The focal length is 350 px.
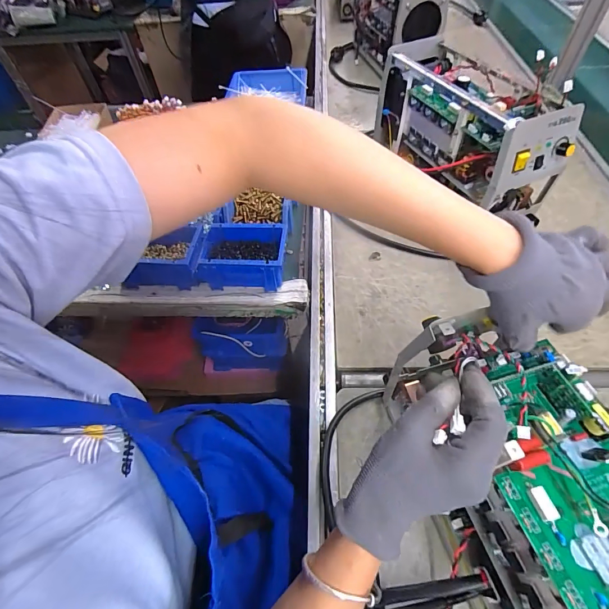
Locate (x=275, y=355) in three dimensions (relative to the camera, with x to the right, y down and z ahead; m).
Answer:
(-0.066, 0.116, 0.797)

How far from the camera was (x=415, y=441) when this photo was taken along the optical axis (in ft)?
0.834

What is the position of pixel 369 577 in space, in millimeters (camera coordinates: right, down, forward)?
(48, 201, 256)

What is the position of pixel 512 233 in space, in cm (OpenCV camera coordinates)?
(14.9, -5.0, 24.9)

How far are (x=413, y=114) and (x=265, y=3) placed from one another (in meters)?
1.073

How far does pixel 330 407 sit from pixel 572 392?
30.5cm

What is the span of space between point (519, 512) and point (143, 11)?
2.201 meters

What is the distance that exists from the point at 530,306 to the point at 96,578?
33.1 centimetres

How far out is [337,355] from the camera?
1.802 feet

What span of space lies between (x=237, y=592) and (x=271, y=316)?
38.2 cm

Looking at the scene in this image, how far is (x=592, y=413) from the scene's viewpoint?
11.37 inches

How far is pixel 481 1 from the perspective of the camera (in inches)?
69.73

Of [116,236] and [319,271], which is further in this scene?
[319,271]

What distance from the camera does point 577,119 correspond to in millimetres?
526

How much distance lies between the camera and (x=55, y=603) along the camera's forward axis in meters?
0.176

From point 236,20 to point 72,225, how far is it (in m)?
1.538

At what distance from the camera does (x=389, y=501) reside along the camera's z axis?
0.247 m

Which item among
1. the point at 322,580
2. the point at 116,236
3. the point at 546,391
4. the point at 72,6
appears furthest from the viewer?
the point at 72,6

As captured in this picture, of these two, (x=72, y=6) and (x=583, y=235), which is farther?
(x=72, y=6)

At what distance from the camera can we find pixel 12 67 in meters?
1.823

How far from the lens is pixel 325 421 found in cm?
51.3

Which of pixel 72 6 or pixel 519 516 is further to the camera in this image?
pixel 72 6

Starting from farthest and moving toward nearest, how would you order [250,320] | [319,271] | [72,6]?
1. [72,6]
2. [250,320]
3. [319,271]
